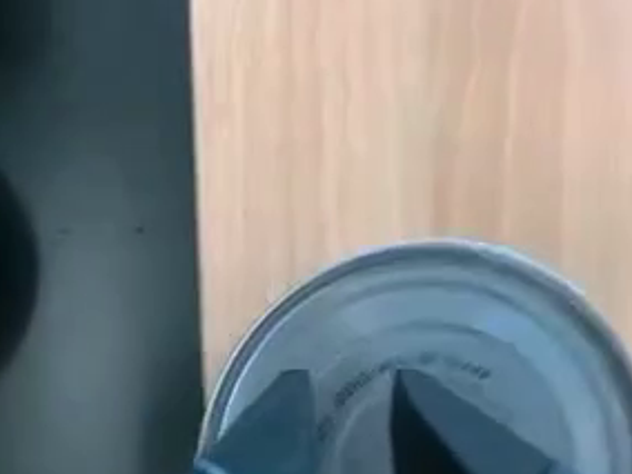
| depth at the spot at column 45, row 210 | 22 centimeters |
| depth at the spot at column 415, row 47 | 19 centimeters |
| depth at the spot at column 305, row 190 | 19 centimeters |
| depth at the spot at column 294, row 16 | 19 centimeters |
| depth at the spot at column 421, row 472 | 8 centimeters |
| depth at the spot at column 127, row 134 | 23 centimeters |
